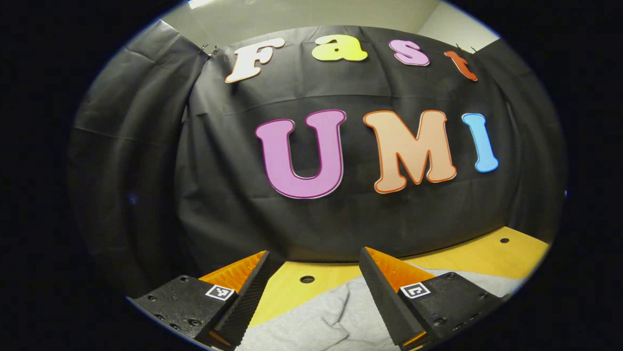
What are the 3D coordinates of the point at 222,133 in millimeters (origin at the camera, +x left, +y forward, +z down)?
(353, 588, -187)

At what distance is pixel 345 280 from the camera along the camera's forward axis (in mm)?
475

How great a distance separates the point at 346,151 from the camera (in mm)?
530

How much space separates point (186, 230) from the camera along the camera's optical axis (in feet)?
1.785

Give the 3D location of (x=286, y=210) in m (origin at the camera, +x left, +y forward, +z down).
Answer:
(0.087, 0.574, 0.137)

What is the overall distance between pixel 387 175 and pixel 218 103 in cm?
75.4

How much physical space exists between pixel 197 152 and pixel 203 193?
0.193 metres

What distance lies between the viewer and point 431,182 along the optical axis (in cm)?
48.2

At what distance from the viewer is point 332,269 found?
21.88 inches

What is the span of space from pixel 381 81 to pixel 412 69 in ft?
0.747

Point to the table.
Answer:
(485, 258)

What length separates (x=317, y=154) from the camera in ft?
1.744

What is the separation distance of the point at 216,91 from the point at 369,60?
0.715 m

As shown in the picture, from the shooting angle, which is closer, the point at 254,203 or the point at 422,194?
the point at 422,194

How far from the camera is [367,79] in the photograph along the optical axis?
548 mm

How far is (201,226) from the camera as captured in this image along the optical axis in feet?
1.849
